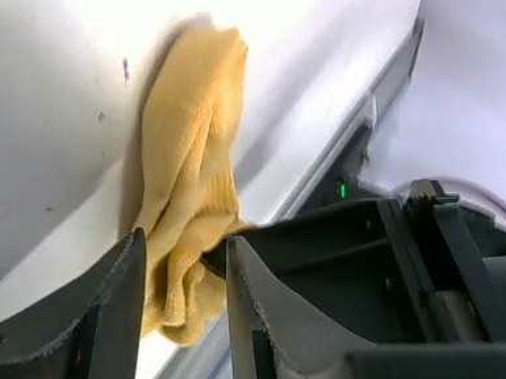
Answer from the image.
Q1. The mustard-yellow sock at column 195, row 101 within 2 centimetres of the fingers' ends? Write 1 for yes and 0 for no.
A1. 0

